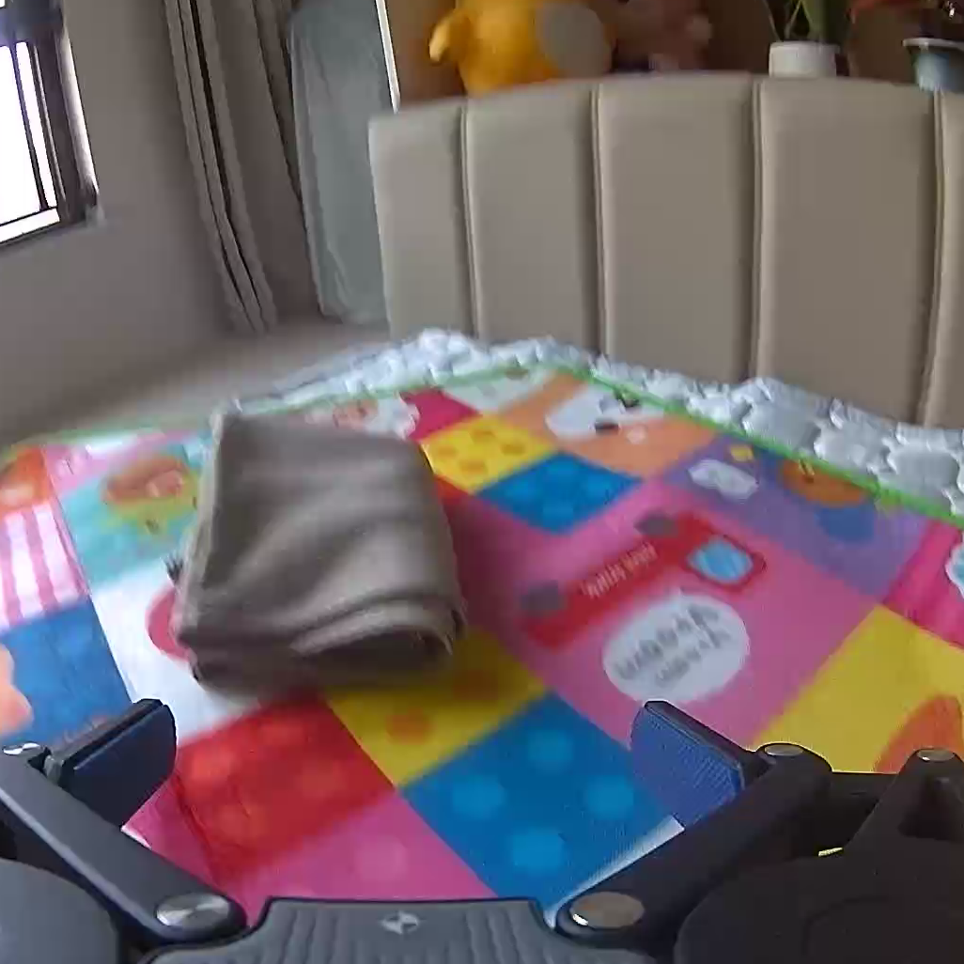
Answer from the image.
### Starting a slow upward pan at the bottom of the picture, which would a viewer see before the other: the yellow brick square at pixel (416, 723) or the yellow plush toy?
the yellow brick square

### Does dragging the beige padded headboard at pixel (907, 253) rightward take it away from the middle of the image?
yes

